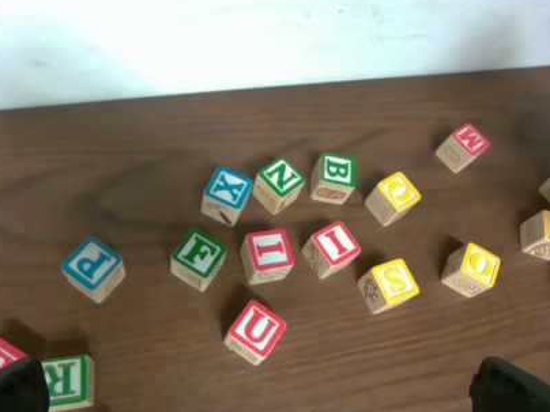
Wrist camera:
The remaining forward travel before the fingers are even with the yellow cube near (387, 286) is 21 centimetres.
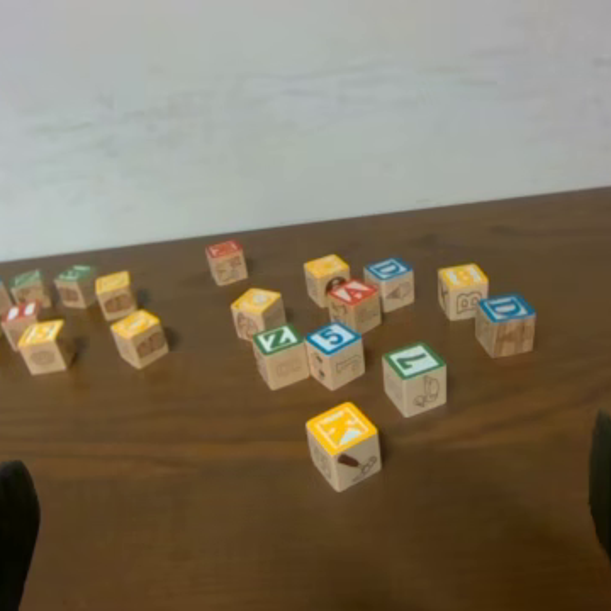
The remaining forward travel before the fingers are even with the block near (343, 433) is 17 centimetres.
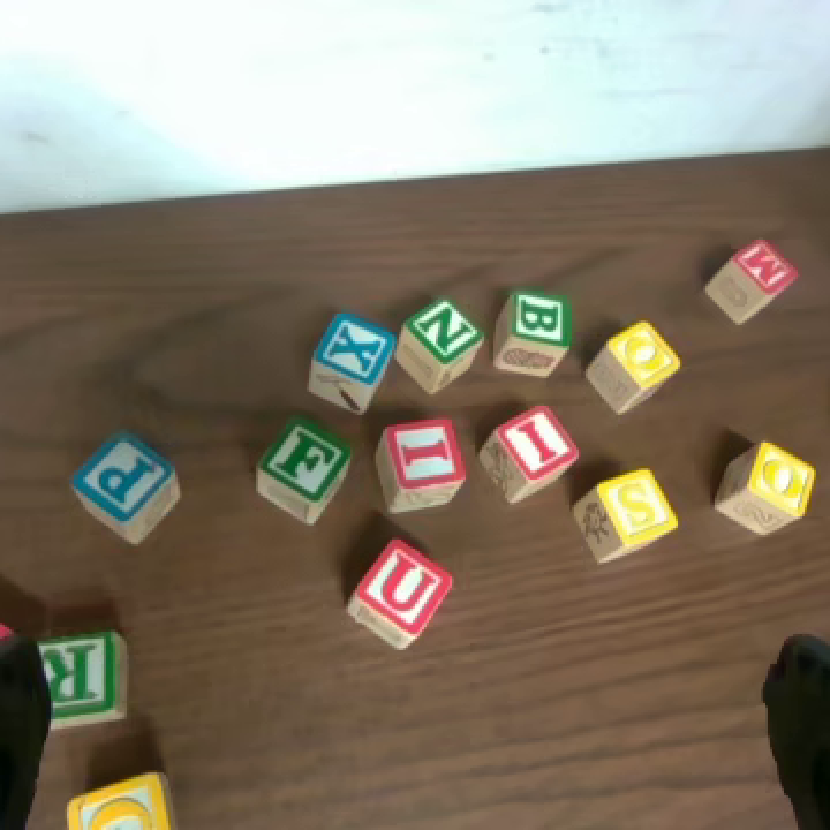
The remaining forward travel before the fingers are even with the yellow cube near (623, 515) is 21 centimetres.
